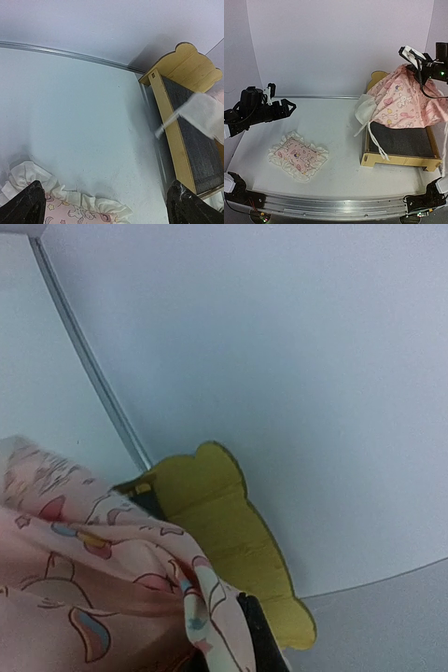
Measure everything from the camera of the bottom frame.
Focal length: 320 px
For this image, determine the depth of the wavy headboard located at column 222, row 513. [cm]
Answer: 46.3 cm
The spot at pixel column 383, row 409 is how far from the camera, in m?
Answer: 0.426 m
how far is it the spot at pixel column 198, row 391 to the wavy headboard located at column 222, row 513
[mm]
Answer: 236 mm
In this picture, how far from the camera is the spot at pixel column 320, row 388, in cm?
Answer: 46.7 cm
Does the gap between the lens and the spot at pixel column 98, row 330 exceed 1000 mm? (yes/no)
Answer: No
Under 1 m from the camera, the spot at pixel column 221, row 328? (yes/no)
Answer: Yes
